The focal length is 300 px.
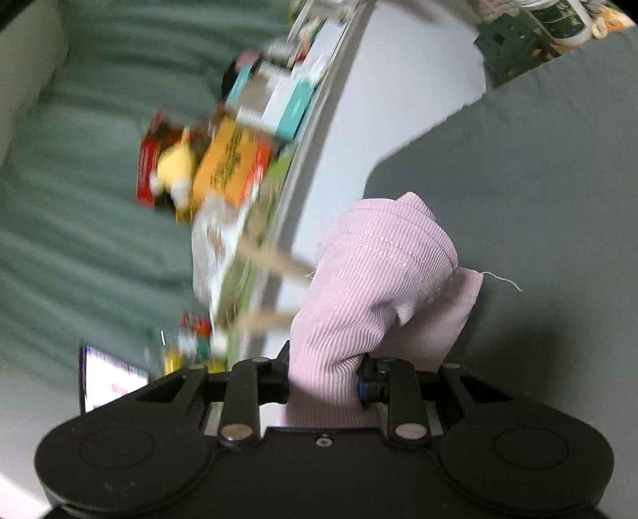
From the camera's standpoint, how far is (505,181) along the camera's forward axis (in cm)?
26.3

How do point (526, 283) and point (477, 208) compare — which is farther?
point (477, 208)

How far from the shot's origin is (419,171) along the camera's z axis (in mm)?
422

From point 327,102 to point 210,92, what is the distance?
2.746ft

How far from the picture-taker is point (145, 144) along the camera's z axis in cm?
77.5

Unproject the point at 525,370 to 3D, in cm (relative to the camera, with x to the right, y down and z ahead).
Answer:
(16.3, 7.5, 19.6)

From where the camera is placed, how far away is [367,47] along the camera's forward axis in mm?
662

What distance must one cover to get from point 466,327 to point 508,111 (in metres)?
0.259

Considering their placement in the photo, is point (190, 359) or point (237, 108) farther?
point (237, 108)

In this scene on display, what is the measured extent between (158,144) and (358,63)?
664 millimetres

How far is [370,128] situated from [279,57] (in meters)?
0.651

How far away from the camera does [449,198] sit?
1.133 ft

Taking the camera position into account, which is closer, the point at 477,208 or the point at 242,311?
the point at 477,208

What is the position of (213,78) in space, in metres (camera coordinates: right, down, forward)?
(-0.524, -0.927, 1.084)

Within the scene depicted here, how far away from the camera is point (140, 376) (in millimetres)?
539

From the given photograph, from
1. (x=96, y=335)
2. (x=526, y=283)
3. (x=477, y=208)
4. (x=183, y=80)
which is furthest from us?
(x=183, y=80)

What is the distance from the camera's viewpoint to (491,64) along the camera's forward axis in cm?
61.0

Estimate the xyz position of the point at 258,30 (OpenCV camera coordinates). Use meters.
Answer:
(-0.261, -0.960, 0.840)

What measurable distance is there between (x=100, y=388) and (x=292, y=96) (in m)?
0.842

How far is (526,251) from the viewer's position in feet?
0.739

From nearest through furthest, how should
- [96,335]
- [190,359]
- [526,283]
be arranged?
[526,283] < [190,359] < [96,335]

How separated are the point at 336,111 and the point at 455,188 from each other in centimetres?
41.5

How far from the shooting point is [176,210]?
100.2 centimetres
